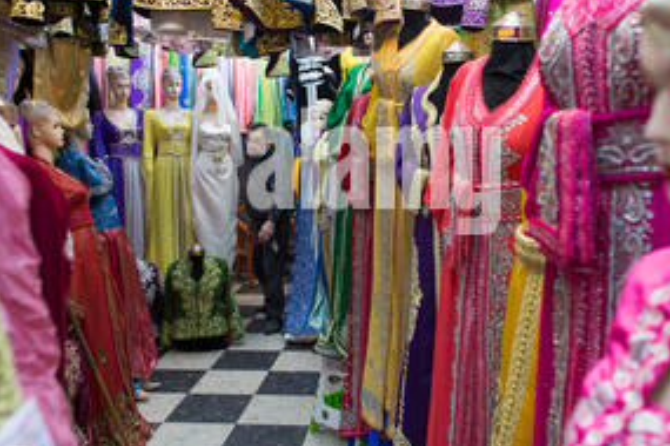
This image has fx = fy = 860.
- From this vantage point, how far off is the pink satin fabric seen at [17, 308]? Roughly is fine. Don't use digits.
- One hundred three centimetres.
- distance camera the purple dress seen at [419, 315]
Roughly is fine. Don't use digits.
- Two hundred twenty-nine centimetres.
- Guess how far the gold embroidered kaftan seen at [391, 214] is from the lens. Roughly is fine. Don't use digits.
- Two hundred sixty-six centimetres.
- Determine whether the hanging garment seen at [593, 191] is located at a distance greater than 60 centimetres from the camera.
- Yes.
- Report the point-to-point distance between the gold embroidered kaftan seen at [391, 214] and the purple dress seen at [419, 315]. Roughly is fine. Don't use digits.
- Forty-five centimetres.
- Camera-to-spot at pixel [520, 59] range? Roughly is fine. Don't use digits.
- One hundred ninety-four centimetres.
